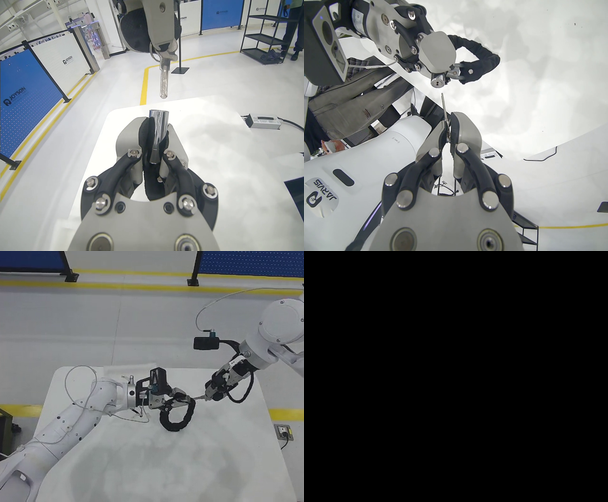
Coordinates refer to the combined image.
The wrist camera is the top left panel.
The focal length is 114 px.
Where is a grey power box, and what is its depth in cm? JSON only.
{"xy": [261, 118], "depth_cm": 102.1}
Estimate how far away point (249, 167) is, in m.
0.30
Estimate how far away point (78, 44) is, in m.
2.89
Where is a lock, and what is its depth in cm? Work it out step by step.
Position in the image: (158, 124)
Edges: (156, 163), (159, 110)
Size in the image = sqrt((159 - 156)**2 + (163 - 110)**2) = 53 px
Real size ~ 4.8 cm
Distance from the camera = focal length * real size / size in the image = 114 * 4.8 / 53 = 10.3 cm
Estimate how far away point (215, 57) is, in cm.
248.7
